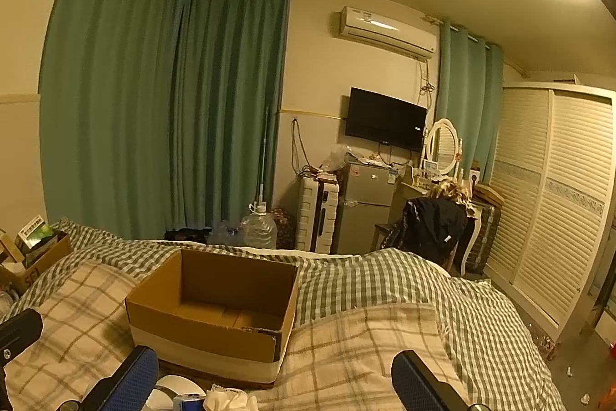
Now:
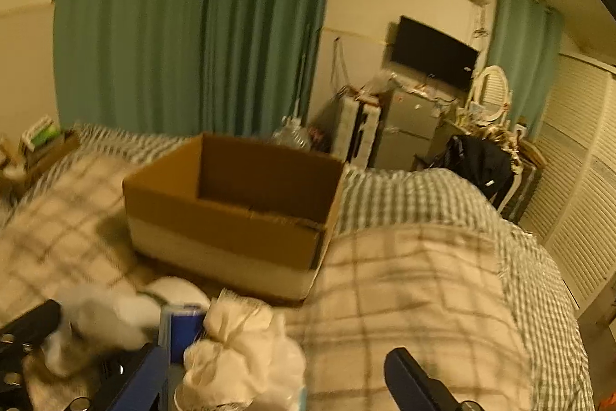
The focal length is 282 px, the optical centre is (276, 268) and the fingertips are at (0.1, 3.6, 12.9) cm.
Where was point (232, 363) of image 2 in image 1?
out of view
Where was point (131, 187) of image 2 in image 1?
[130, 303]
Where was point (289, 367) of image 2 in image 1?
out of view
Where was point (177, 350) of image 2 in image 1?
out of view
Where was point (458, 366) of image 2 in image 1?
out of view
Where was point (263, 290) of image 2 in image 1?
[241, 379]
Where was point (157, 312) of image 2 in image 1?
[169, 399]
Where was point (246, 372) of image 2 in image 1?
out of view
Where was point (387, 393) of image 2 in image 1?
out of view
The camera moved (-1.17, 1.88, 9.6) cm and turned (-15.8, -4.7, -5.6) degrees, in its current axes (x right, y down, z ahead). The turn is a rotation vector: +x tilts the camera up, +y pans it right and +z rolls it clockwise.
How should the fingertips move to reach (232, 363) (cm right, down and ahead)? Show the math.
Same point in image 1: out of view, so can't triangulate
Depth by eye ≈ 14.2 cm
Right of the camera ≈ -2.3 cm
Down from the camera ≈ 5.0 cm
From the fingertips = (right, down, depth) − fingertips = (-2.3, 5.0, 14.2) − (0.1, 3.6, 12.9) = (-2.4, 1.4, 1.3) cm
Is that point where the fingertips would close? maybe
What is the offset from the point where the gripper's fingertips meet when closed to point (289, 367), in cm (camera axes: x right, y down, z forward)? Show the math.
Same point in image 1: out of view, so can't triangulate
Depth by eye ≈ 16.1 cm
Right of the camera ≈ 0.8 cm
Down from the camera ≈ 5.9 cm
From the fingertips = (right, down, depth) − fingertips = (0.8, 5.9, 16.1) − (0.1, 3.6, 12.9) = (0.7, 2.3, 3.2) cm
Is that point where the fingertips would close? no
